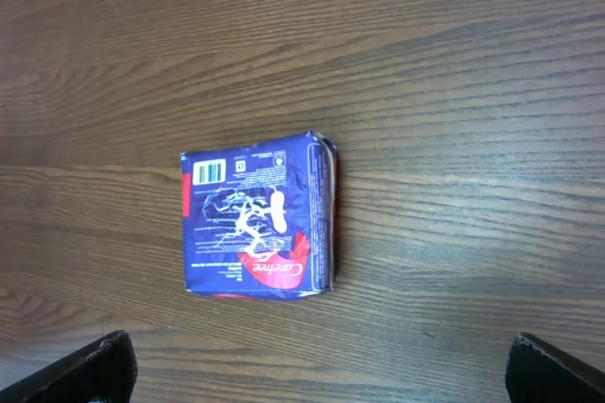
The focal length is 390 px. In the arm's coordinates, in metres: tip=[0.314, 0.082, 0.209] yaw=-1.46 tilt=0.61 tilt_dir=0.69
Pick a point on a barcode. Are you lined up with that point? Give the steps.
Barcode: at (209, 171)
Going straight down, the gripper lands at: (421, 275)
Error right in the picture: about -0.161 m
Error up in the picture: about 0.082 m
Picture right, in the arm's axes = (cos(yaw), sin(yaw)) = (cos(-1.46), sin(-1.46)) = (0.111, -0.994)
Picture up, in the arm's axes = (-sin(yaw), cos(yaw)) = (0.994, 0.111)
Move = error right * picture right + error up * picture up = -0.161 * (0.111, -0.994) + 0.082 * (0.994, 0.111) = (0.064, 0.169) m
Target = tip + move = (0.314, 0.082) + (0.064, 0.169) = (0.378, 0.251) m
Length of the move = sqrt(0.064^2 + 0.169^2) = 0.181 m
Lined up (within 0.02 m)? 0.181 >= 0.02, so no
